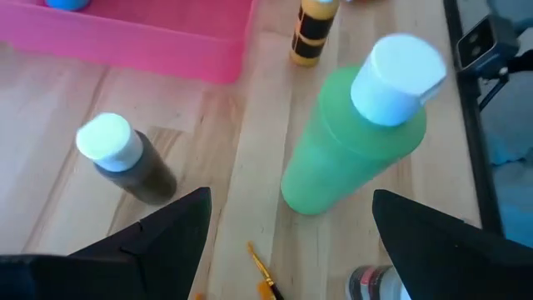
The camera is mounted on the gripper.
How much up-down offset separates the green bottle near 354,142 from the TCP's approach line in the tool frame? (Unit: centimeters) Tell me briefly.
Approximately 2.2 centimeters up.

With respect to the gripper, is the dark brown bottle near 132,162 located on the left or on the right? Tell me briefly.
Confirmed: left.

Quick one: lateral offset from the jaws to the green bottle near 354,142? (Unit: centimeters) Answer in a sentence.
It comes to 2.4 centimeters to the right.

Project the fingertip-to-dark brown bottle near 132,162 vector onto the approach axis: how long is it? (Unit: centimeters) Tell me briefly.
The dark brown bottle near 132,162: 4.4 centimeters.

Project the fingertip-to-green bottle near 354,142 vector onto the approach axis: how long is it? (Unit: centimeters) Tell me briefly.
About 0.8 centimeters.

